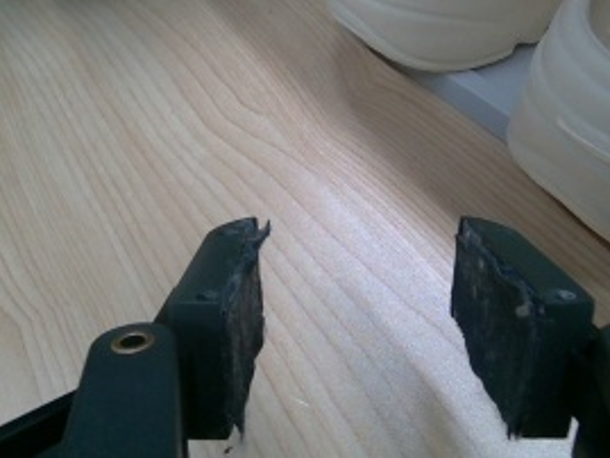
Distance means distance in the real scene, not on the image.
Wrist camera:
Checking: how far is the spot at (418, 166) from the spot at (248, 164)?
Close to 6.6cm.
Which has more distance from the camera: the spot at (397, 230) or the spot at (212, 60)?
It's the spot at (212, 60).
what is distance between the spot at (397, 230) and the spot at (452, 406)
About 6.0cm, straight-line.
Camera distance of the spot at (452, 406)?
The depth is 13.6cm.
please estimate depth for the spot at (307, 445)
Depth: 13.7cm.
